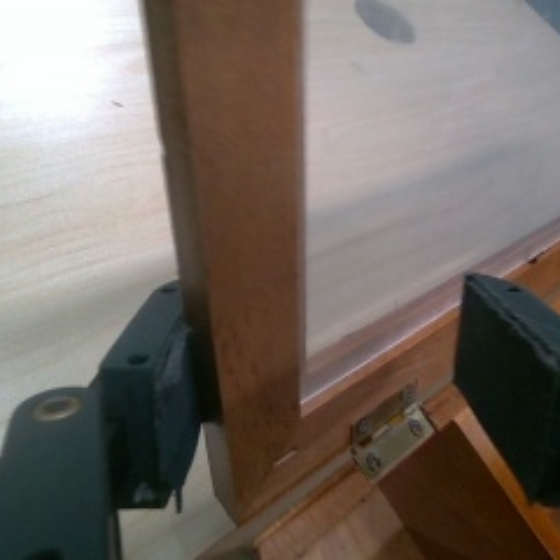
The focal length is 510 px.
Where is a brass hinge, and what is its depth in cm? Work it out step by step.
Position in the image: (395, 428)
Endpoints: (375, 411), (407, 457)
Apparent size = √((407 − 375)² + (457 − 411)²) = 56 px
Physical size ≈ 1.1 cm
Depth = focal length × physical size ÷ apparent size = 510 × 1.1 ÷ 56 = 10.0 cm
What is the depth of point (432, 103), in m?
0.093
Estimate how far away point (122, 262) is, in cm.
17.6
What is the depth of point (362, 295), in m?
0.098
